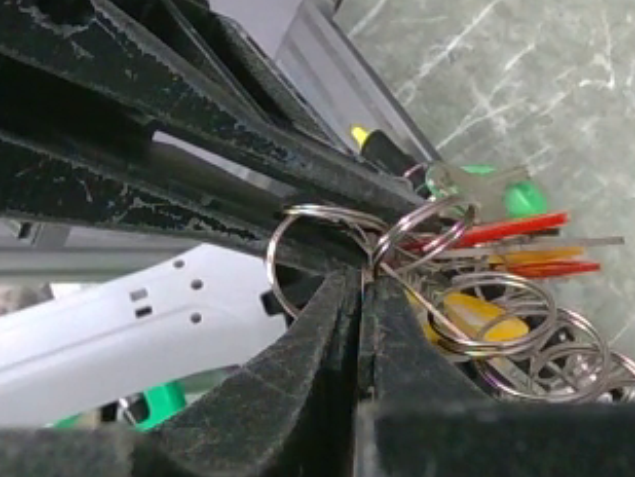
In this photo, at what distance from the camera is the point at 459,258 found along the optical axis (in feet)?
0.566

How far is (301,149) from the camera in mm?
155

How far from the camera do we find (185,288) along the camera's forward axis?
0.428 m

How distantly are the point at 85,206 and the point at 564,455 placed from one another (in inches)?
5.00

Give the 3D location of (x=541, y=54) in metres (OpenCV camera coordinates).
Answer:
(0.138, -0.113, 0.482)

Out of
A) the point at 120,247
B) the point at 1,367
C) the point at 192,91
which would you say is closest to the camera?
the point at 192,91

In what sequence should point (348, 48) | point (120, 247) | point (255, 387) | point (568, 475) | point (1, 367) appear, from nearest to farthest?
point (568, 475) → point (255, 387) → point (1, 367) → point (348, 48) → point (120, 247)

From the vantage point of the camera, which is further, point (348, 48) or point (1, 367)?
point (348, 48)

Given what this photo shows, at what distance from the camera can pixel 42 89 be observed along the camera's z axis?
15.2 cm

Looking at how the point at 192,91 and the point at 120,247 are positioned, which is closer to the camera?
the point at 192,91

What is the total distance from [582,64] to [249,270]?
225 millimetres

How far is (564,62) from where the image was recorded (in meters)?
0.468

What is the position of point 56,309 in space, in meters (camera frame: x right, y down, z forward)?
(-0.131, 0.035, 0.425)

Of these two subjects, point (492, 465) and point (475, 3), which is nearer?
point (492, 465)

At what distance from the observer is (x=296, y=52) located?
2.289 ft

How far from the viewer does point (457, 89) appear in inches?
21.33

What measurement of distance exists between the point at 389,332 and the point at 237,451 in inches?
1.71

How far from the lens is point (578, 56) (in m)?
0.459

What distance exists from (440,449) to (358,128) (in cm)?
57.0

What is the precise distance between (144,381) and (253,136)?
0.302 m

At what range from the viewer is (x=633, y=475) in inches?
1.46

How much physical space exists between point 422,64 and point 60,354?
0.313 meters

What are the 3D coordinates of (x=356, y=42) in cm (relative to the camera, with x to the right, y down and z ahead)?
(3.2, -15.6, 63.5)
